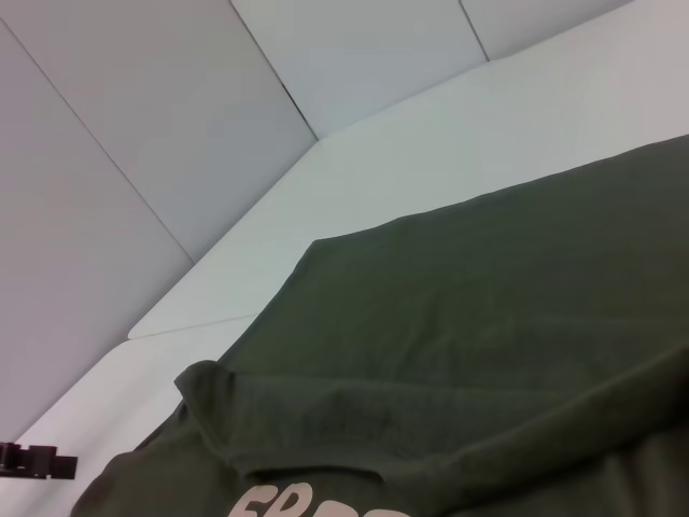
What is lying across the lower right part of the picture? A dark green garment with pale lettering
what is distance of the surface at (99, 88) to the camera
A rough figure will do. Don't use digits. One thousand forty-five millimetres
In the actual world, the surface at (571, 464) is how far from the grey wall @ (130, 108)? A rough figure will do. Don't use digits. Nine hundred seventy-two millimetres
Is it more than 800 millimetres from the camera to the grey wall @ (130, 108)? Yes
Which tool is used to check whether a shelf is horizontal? A spirit level
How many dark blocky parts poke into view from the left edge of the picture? There is one dark blocky part at the left edge.
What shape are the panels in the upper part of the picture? Flat with straight edges
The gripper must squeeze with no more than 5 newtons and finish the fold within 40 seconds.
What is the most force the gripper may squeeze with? 5 newtons
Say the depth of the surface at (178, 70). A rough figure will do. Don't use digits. One thousand one hundred fifty-eight millimetres
